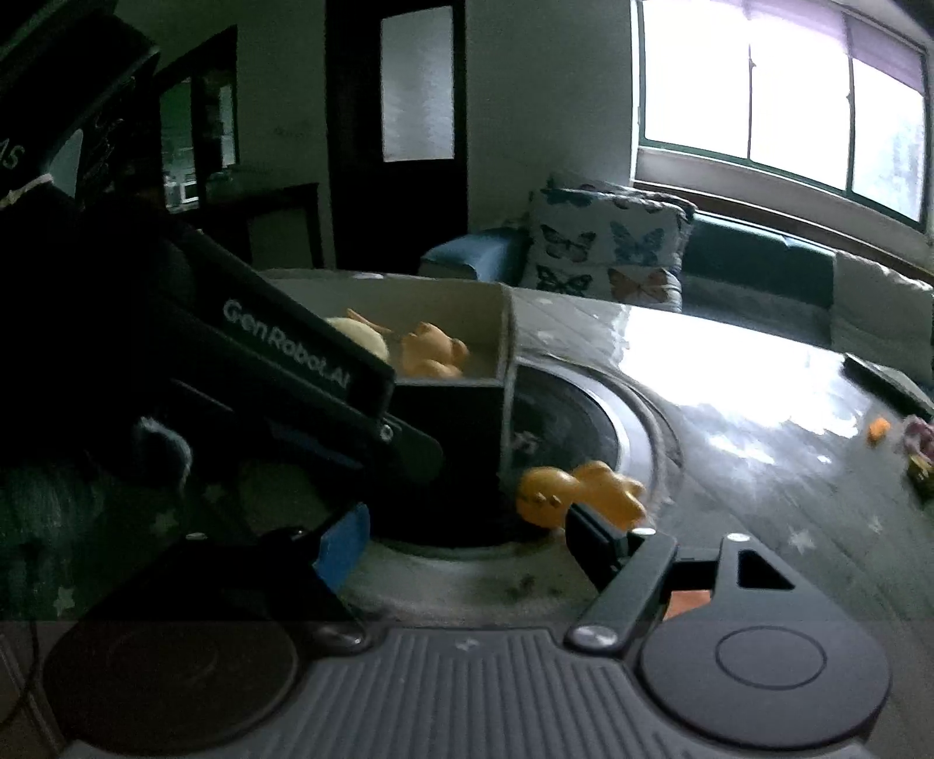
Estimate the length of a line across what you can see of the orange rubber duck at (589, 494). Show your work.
Real size ≈ 6.6 cm
Endpoints: (517, 493), (638, 496)
Size in pixels = √((638 − 517)² + (496 − 493)²) = 121 px
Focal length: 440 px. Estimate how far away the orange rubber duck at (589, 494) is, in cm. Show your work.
Depth = focal length × real size / size in pixels = 440 × 6.6 / 121 = 24.0 cm
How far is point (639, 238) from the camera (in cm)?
139.2
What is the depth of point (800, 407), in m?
0.338
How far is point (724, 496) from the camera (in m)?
0.248
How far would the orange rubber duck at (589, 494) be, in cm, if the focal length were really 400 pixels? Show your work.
Depth = focal length × real size / size in pixels = 400 × 6.6 / 121 = 21.8 cm
